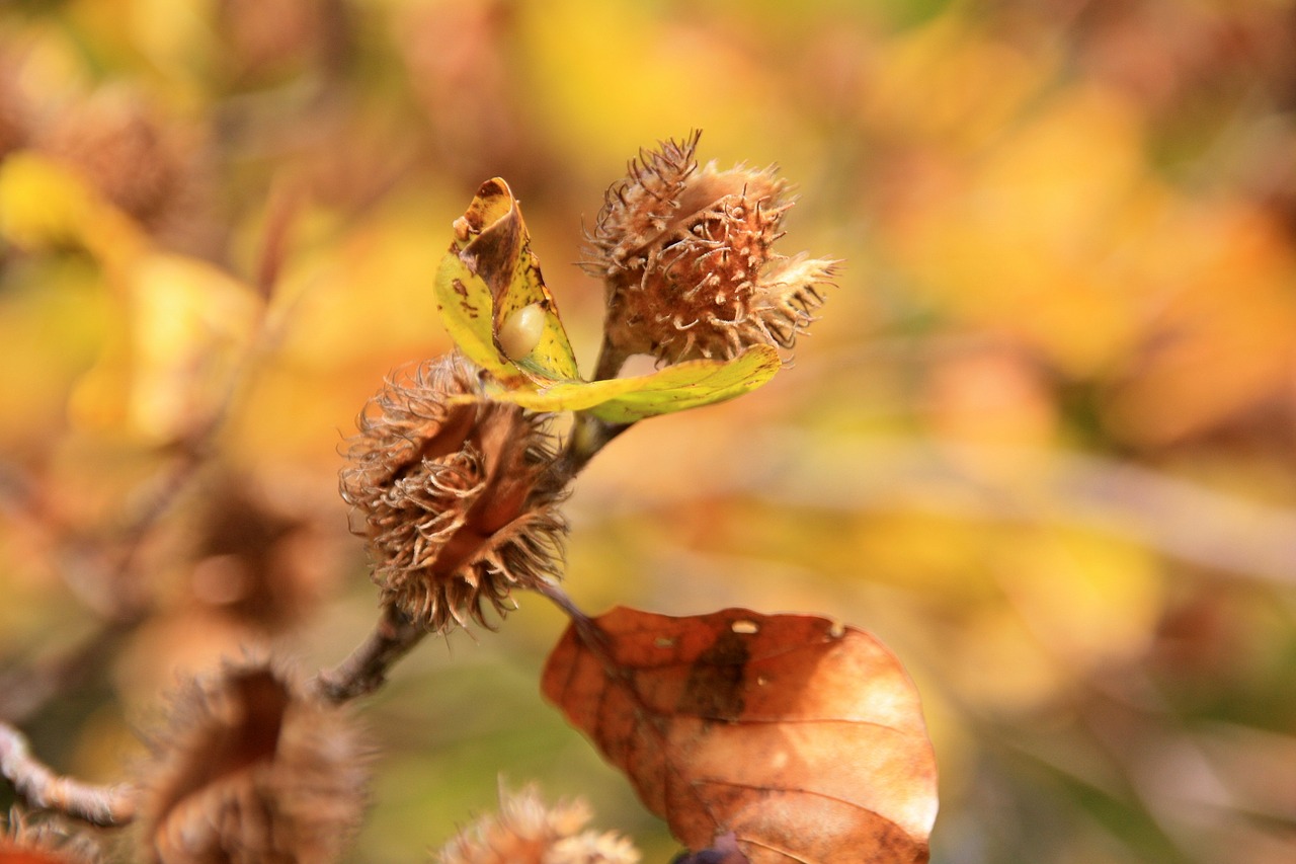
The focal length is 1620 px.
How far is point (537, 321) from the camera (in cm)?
13.7
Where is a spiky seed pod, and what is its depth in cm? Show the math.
Location: (453, 494)
Endpoints: (419, 368), (484, 624)
Apparent span = √((484 - 419)² + (624 - 368)²) = 264 px
Actual span ≈ 2.3 cm
Distance from the camera = focal length × actual span / apparent span = 1620 × 2.3 / 264 = 14.1 cm
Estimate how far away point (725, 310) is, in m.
0.141
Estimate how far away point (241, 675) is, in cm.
14.8
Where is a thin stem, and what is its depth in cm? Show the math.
Location: (371, 657)
Endpoints: (325, 698), (411, 620)
Apparent span = √((411 - 325)² + (698 - 620)²) = 116 px
Actual span ≈ 1.1 cm
Distance from the camera = focal length × actual span / apparent span = 1620 × 1.1 / 116 = 15.4 cm
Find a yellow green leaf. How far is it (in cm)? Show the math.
Location: (653, 387)
Endpoints: (493, 397), (778, 369)
Apparent span = √((778 - 493)² + (397 - 369)²) = 286 px
Actual span ≈ 2.3 cm
Distance from the camera = focal length × actual span / apparent span = 1620 × 2.3 / 286 = 13.0 cm
